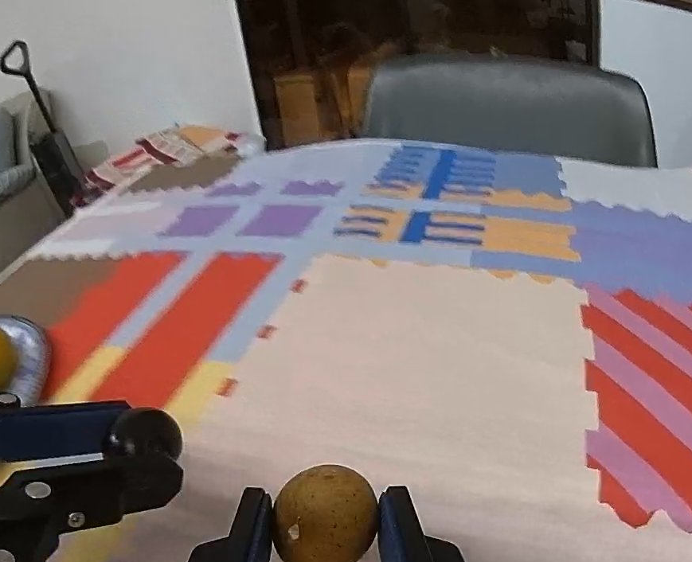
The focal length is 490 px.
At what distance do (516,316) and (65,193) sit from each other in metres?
1.952

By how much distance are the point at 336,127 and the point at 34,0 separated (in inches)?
57.45

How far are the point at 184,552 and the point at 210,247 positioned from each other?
27.0 cm

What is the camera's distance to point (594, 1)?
2.639ft

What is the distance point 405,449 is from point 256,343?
4.57 inches

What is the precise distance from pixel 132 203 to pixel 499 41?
959 mm

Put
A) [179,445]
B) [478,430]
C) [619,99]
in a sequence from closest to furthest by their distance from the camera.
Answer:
[179,445], [478,430], [619,99]

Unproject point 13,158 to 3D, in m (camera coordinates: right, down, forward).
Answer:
(-1.450, -0.622, 1.788)

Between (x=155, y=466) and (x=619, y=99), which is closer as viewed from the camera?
(x=155, y=466)

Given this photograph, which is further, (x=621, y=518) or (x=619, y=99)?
(x=619, y=99)

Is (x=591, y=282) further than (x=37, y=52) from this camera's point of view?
No

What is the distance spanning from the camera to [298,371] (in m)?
0.258

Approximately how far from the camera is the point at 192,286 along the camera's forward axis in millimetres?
350

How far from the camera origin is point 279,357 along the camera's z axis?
27.0 centimetres

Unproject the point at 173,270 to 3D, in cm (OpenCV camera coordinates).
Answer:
(-13.7, -1.2, 37.8)

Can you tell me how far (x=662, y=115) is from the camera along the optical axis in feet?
2.722

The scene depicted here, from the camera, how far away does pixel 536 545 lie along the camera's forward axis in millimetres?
158

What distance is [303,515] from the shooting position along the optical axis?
10.0 cm

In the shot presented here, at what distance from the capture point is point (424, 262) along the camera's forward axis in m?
0.341

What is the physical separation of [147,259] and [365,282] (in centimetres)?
20.0

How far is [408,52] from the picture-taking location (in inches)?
42.40

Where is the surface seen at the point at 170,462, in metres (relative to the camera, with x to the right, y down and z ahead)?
(-0.052, 0.052, 0.131)

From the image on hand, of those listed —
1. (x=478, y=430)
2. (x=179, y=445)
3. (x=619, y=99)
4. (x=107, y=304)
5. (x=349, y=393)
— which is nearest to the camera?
(x=179, y=445)
